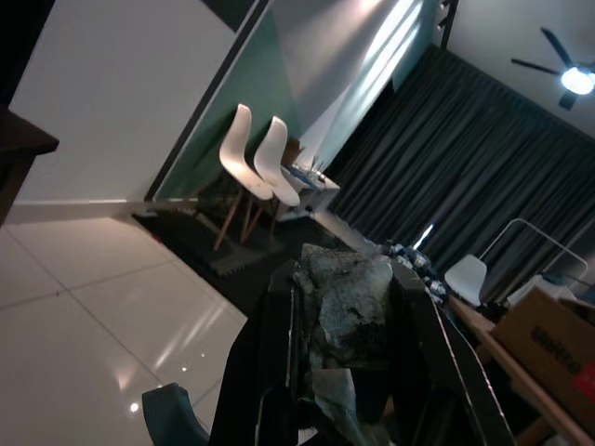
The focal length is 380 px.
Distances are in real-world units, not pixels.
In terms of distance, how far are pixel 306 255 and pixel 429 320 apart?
36 millimetres

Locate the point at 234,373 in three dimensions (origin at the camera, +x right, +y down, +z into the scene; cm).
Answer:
(-1.2, 2.8, 6.9)

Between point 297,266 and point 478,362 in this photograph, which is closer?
point 478,362

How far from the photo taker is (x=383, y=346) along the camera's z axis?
83mm

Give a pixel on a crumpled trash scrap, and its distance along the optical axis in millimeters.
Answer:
(339, 301), 85 millimeters

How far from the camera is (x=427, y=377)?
0.225 feet

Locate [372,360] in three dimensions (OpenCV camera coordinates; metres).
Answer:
(0.016, 0.030, 0.083)

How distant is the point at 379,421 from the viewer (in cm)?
7.2

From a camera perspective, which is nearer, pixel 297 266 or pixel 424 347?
pixel 424 347

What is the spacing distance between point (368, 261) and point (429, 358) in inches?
1.02

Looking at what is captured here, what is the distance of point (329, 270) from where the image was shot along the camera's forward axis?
0.301 feet

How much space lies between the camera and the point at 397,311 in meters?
0.083

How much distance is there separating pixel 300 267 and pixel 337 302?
1.7 cm

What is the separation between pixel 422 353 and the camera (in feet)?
0.234

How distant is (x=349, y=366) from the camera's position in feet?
0.275

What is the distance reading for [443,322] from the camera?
7.7 centimetres
